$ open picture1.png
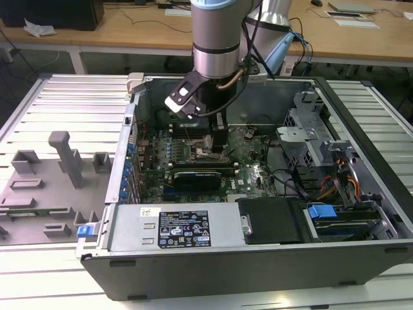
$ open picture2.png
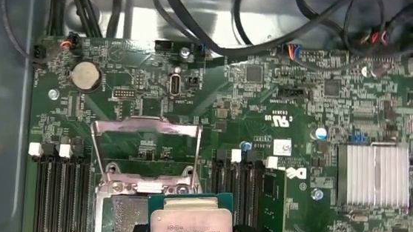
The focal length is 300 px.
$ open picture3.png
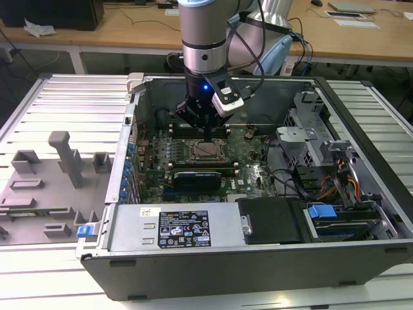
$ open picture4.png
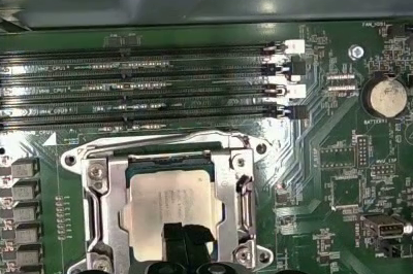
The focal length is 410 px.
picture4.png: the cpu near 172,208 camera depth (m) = 0.194
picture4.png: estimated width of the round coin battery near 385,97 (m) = 0.024
